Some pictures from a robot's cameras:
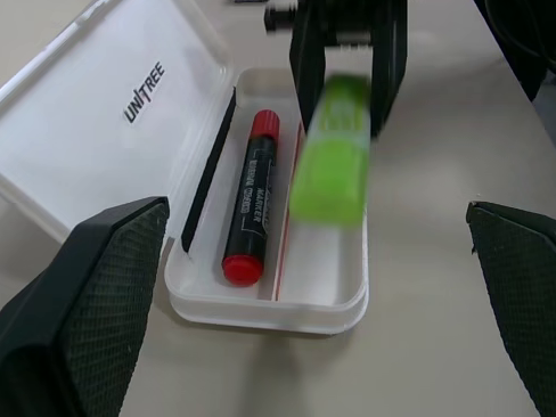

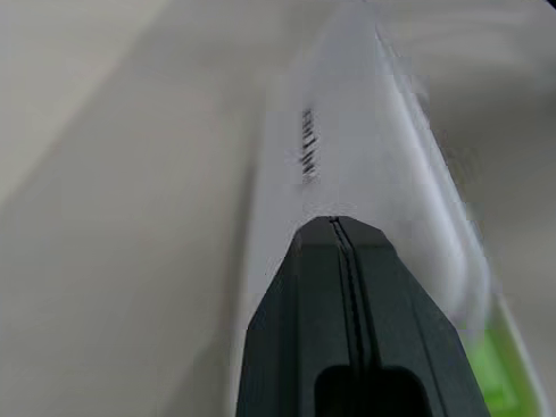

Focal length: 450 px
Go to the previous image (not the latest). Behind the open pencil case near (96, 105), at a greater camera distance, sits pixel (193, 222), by 1.3 inches.
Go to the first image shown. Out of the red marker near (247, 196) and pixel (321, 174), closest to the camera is pixel (321, 174).
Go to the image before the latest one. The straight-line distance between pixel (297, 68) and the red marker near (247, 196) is 2.5 inches.
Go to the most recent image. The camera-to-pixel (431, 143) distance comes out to 4.6 inches.
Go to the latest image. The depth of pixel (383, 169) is 4.6 inches.
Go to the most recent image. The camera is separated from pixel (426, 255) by 3.6 inches.
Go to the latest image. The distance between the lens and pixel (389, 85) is 5.5 inches.
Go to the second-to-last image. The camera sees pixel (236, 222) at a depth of 8.0 inches.
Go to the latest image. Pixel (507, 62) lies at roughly 12.0 inches from the camera.
